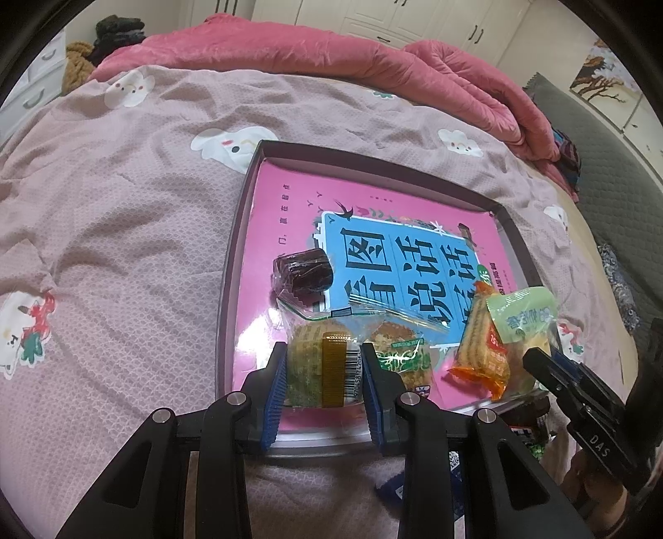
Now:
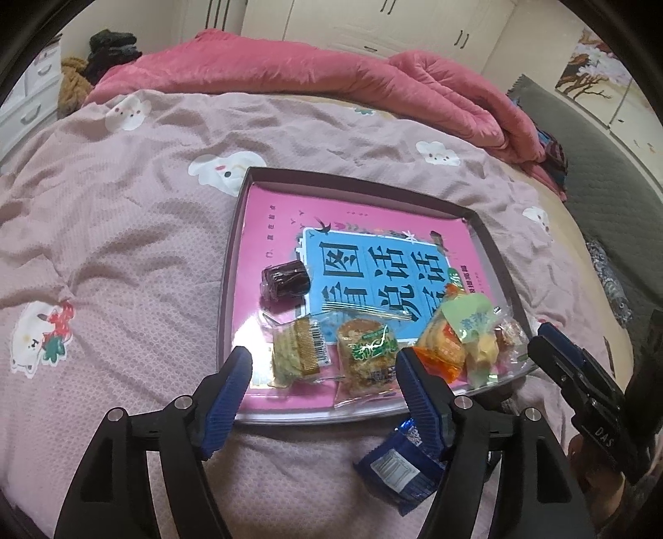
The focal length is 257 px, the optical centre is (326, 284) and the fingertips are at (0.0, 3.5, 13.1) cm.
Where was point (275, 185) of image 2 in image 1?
[290, 163]
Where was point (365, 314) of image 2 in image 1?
[396, 318]
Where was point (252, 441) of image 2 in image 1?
[261, 471]
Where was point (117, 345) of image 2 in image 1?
[99, 347]
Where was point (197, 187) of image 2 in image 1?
[199, 162]
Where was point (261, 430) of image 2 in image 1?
[271, 461]
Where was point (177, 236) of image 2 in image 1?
[173, 217]
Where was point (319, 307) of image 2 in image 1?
[341, 305]
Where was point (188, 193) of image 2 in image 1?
[189, 168]
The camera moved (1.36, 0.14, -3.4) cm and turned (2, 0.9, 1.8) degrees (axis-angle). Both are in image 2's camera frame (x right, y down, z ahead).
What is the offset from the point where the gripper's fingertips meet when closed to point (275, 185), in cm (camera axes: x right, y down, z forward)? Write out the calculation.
Match in image 1: (290, 163)
Lens distortion: too large to triangulate
Depth ≈ 25.1 cm
Right of the camera ≈ -5.3 cm
Down from the camera ≈ -10.3 cm
From the fingertips = (right, down, depth) − fingertips = (-5.3, -10.3, 25.1) − (0.0, 3.5, 13.1) = (-5.3, -13.8, 12.0) cm
Is that point where the fingertips would close? no
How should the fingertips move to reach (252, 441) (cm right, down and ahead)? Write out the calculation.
Match in image 1: (261, 471)
Lens distortion: too large to triangulate
Depth ≈ 13.0 cm
Right of the camera ≈ -4.5 cm
Down from the camera ≈ 9.5 cm
From the fingertips = (right, down, depth) − fingertips = (-4.5, 9.5, 13.0) − (0.0, 3.5, 13.1) = (-4.5, 6.0, -0.1) cm
Is that point where the fingertips would close? no
